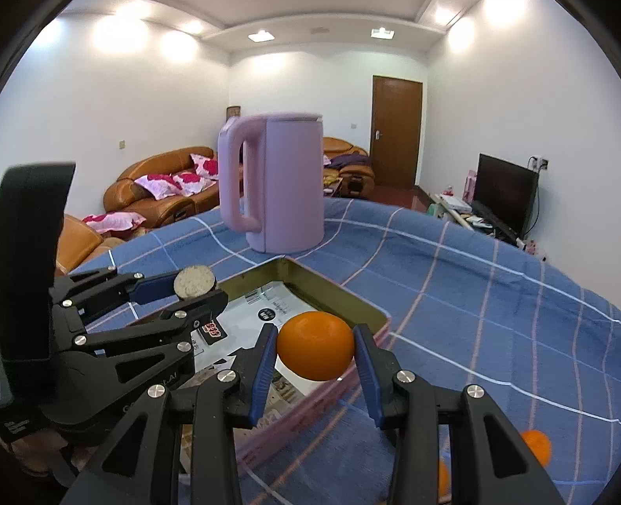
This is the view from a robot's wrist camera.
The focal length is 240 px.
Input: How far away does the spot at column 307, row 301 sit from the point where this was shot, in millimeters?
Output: 268 mm
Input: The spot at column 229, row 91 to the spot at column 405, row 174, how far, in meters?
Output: 3.593 m
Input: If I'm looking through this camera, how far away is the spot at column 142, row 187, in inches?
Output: 72.9 in
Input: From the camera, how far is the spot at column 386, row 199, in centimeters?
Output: 334.1 cm
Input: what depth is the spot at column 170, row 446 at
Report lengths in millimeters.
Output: 44 mm
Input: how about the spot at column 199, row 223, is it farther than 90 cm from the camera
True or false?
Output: false
